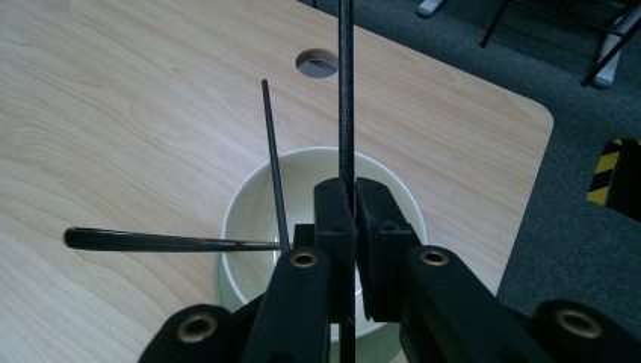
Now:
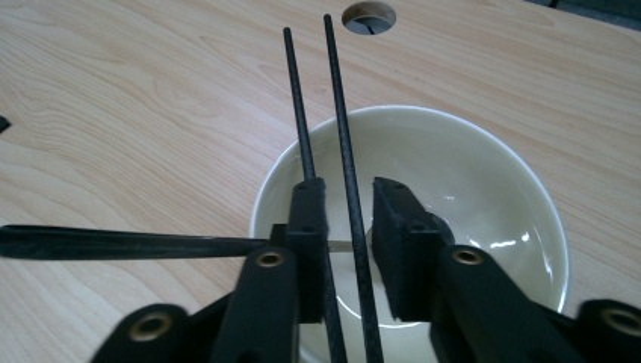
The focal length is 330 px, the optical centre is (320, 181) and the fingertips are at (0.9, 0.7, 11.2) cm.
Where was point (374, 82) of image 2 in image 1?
[319, 118]
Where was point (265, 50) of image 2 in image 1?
[230, 85]
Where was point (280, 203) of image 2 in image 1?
[246, 214]
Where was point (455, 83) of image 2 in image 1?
[381, 123]
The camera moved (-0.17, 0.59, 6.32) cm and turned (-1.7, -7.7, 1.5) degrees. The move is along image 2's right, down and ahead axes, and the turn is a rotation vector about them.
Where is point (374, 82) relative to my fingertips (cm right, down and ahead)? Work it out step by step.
In image 1: (319, 118)
Lens distortion: small
With the camera's turn undone = (319, 118) rotated by (1.7, 7.7, -1.5) degrees = (362, 107)
Parallax in y = 107 - 82 = 25 px
Pixels from centre = 107 - 181 = -74 px
Depth = (focal length * move down - pixels from centre * move ahead) / parallax = (330 * 0.59 - (-74) * 6.32) / 25 = (194.7 - (-467.68)) / 25 = 662.38 / 25 = 26.5 cm
Right of the camera = (x - centre x) * depth / focal length = (374 - 320) * 26.5 / 330 = 4.3 cm
Down from the camera = (y - centre y) * depth / focal length = (82 - 181) * 26.5 / 330 = -8.0 cm
From the fingertips = (right, down, depth) - fingertips = (4.3, -8.0, 26.5) - (0.9, 0.7, 11.2) = (3.4, -8.7, 15.3) cm
Is that point where the fingertips would close? no
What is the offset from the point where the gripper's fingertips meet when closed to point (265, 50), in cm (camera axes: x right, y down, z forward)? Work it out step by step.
In image 1: (230, 85)
Lens distortion: small
With the camera's turn undone = (230, 85) rotated by (1.7, 7.7, -1.5) degrees = (273, 79)
Parallax in y = 79 - 50 = 29 px
Pixels from centre = 79 - 181 = -102 px
Depth = (focal length * move down - pixels from centre * move ahead) / parallax = (330 * 0.59 - (-102) * 6.32) / 29 = (194.7 - (-644.64)) / 29 = 839.34 / 29 = 28.9 cm
Right of the camera = (x - centre x) * depth / focal length = (265 - 320) * 28.9 / 330 = -4.8 cm
Down from the camera = (y - centre y) * depth / focal length = (50 - 181) * 28.9 / 330 = -11.5 cm
From the fingertips = (right, down, depth) - fingertips = (-4.8, -11.5, 28.9) - (0.9, 0.7, 11.2) = (-5.7, -12.2, 17.7) cm
Is that point where the fingertips would close? no
